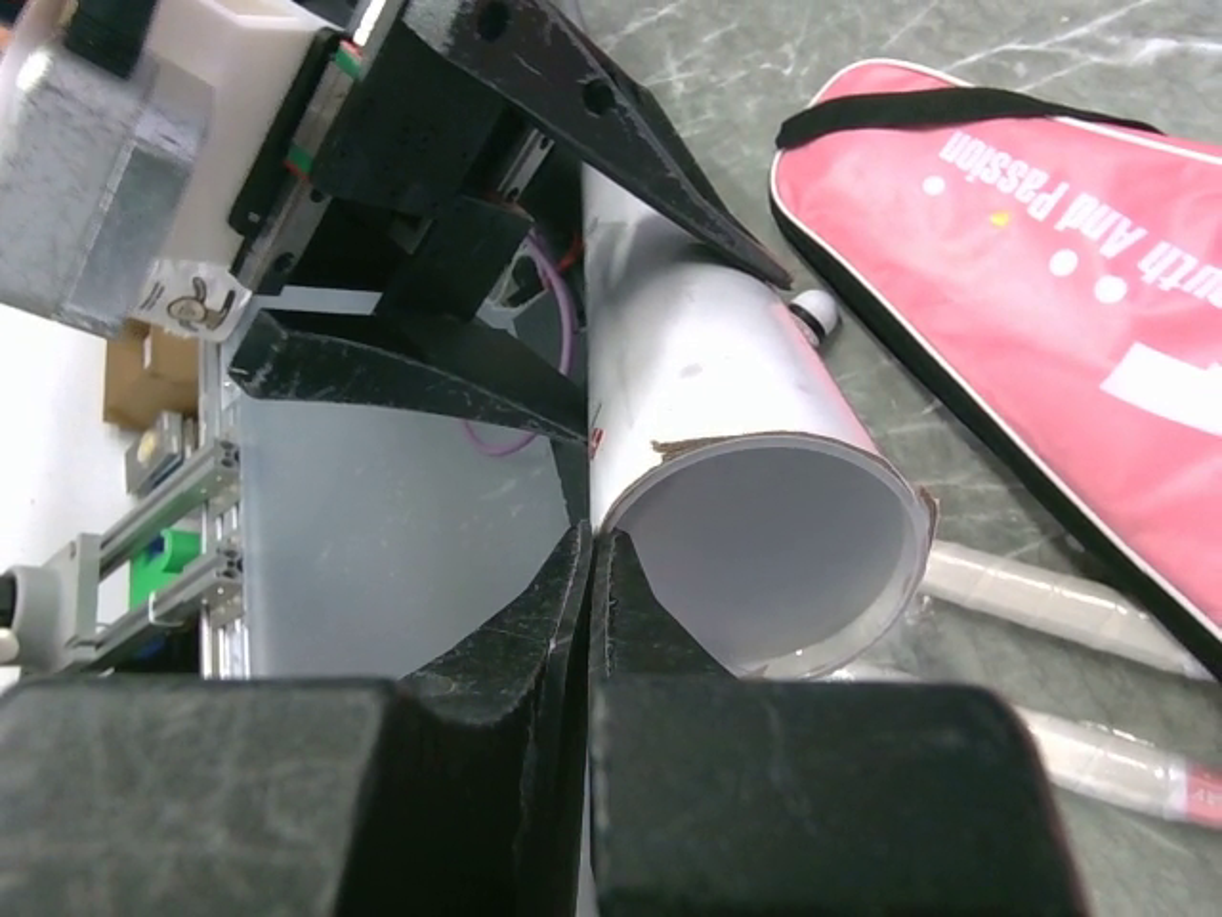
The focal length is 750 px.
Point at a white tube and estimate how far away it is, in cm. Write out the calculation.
Pixel: (1075, 610)
Opposite edges: (1064, 639), (1083, 579)
Size in pixels = √((1083 - 1064)² + (639 - 579)²) = 63 px
Real size ≈ 2.6 cm
Distance = focal length × real size / size in pixels = 750 × 2.6 / 63 = 31.0 cm
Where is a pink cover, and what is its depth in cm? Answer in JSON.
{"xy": [1045, 253], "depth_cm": 33.6}
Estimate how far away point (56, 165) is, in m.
0.112
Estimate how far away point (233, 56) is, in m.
0.145
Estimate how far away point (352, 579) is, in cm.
60.3
